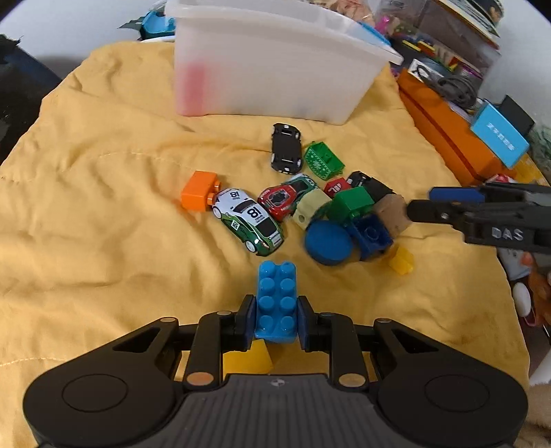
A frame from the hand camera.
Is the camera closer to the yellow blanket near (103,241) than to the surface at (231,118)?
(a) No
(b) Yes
(b) Yes
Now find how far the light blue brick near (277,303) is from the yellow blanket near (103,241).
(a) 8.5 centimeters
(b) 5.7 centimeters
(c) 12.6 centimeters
(c) 12.6 centimeters
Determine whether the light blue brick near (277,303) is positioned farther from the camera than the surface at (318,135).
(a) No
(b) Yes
(a) No
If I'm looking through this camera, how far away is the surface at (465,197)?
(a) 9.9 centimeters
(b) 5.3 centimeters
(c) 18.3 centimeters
(c) 18.3 centimeters
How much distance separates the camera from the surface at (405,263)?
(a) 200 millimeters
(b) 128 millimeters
(a) 200 millimeters
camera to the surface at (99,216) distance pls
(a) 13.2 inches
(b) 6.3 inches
(b) 6.3 inches
